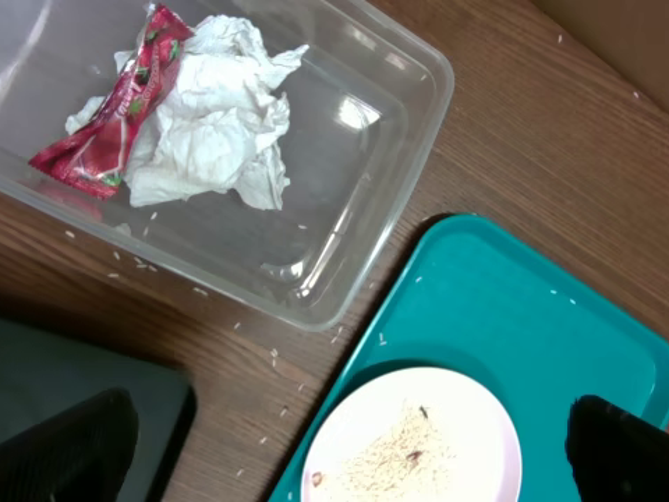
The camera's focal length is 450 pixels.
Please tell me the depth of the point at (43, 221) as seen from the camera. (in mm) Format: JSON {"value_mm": 328}
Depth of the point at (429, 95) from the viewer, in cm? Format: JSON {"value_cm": 27.7}
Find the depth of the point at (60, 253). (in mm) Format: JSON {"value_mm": 330}
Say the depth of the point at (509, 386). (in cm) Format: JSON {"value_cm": 39.6}
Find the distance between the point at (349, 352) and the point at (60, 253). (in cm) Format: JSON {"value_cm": 22.7}
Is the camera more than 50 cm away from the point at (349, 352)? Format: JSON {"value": false}
